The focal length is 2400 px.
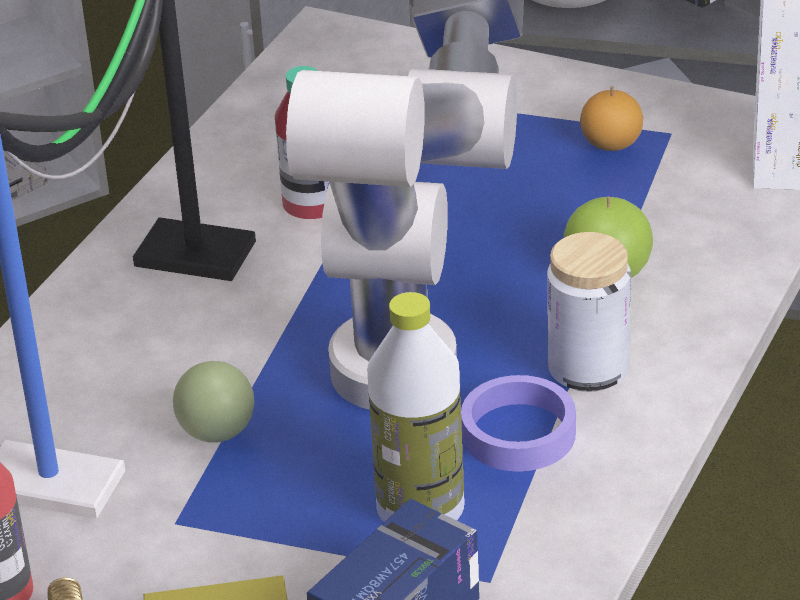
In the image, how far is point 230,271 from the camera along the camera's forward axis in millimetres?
2137

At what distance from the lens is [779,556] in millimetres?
2987

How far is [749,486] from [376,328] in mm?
1245

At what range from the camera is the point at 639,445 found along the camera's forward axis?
1.94m

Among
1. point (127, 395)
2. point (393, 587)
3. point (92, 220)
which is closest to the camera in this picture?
point (393, 587)

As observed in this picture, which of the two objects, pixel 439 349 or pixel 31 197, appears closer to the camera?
pixel 439 349

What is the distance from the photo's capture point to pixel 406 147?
1.75m

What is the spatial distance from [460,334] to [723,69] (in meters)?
1.52

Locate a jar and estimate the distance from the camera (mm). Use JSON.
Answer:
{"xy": [589, 311], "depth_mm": 1940}

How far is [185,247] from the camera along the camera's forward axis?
2.17 metres

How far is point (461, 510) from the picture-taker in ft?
6.18

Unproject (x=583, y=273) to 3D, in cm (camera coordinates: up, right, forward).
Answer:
(2.1, 14.7, 192.5)

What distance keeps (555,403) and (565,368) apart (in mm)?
34

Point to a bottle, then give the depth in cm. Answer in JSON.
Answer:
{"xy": [415, 414], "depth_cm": 179.6}

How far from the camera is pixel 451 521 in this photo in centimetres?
177.4

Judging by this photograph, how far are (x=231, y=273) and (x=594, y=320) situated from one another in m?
0.36

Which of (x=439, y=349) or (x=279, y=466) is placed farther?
(x=279, y=466)

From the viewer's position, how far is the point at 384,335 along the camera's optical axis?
1963mm

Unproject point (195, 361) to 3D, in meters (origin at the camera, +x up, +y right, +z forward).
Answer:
(-0.053, -0.176, 2.056)
